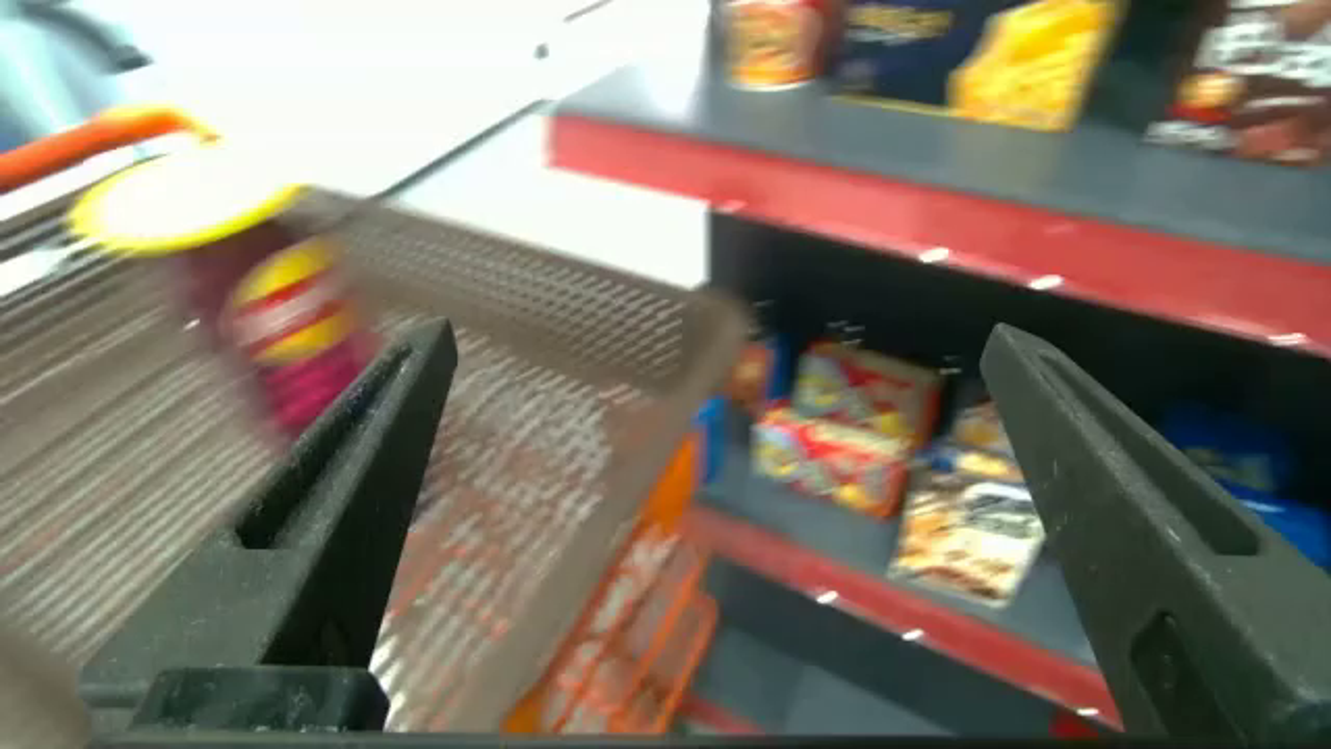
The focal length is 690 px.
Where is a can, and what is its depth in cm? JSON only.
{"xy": [774, 42], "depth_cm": 50.6}
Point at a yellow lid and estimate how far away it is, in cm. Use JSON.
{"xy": [200, 194], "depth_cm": 25.9}
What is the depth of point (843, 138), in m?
0.46
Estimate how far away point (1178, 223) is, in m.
0.38
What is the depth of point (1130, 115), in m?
0.47
